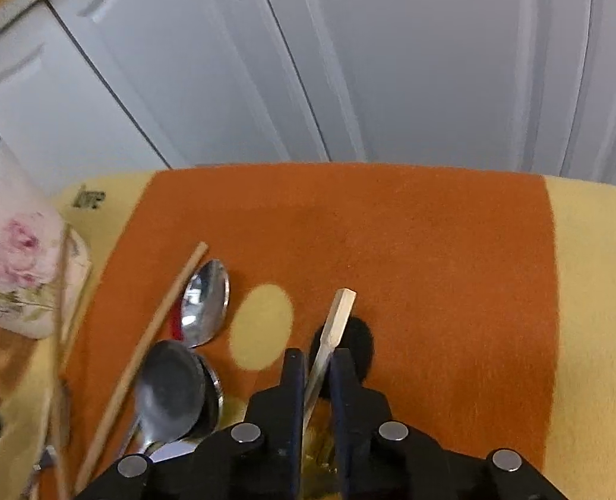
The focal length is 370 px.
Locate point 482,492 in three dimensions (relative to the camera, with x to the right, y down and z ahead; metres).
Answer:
(0.037, 0.050, 0.058)

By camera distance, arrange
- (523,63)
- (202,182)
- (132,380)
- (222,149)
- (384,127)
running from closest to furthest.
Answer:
(132,380) → (202,182) → (523,63) → (384,127) → (222,149)

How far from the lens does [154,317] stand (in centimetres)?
18.0

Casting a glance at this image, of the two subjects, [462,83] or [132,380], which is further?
[462,83]

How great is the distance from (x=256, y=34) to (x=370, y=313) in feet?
1.69

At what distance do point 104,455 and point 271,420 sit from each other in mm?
136

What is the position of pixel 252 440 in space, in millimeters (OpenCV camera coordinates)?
(-12, 41, 71)

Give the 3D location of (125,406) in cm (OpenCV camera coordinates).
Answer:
(-9.5, 8.0, 16.0)

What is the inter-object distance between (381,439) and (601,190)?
0.17 meters

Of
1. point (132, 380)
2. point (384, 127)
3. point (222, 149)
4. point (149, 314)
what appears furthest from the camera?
point (222, 149)

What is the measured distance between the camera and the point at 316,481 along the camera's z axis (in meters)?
0.12

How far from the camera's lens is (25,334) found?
200 mm

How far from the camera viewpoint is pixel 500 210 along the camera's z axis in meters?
0.16

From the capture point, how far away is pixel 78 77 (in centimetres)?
60.2

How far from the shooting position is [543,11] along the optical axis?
12.39 inches

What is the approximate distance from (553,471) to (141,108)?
88.8 centimetres

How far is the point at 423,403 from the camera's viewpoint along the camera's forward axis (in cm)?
12.4

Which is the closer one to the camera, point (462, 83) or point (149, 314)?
point (149, 314)

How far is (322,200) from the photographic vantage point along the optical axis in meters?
0.19

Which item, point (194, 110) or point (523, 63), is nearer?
point (523, 63)

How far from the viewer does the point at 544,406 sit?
0.11m

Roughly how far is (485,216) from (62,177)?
763 millimetres

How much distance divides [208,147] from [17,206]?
2.194ft
